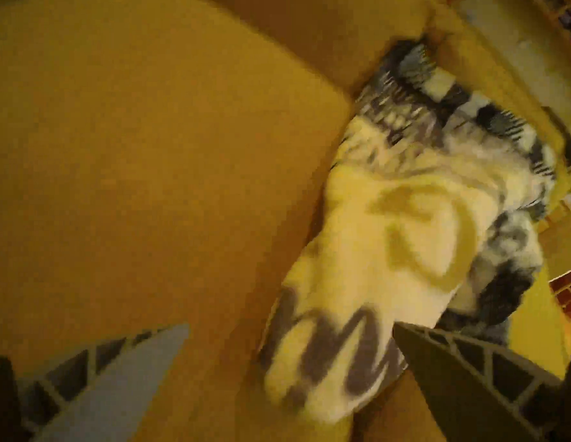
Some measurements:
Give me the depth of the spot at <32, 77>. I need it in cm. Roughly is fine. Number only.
28
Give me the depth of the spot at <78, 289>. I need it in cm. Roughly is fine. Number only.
20
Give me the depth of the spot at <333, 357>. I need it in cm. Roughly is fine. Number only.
20
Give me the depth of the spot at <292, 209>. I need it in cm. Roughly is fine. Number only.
37
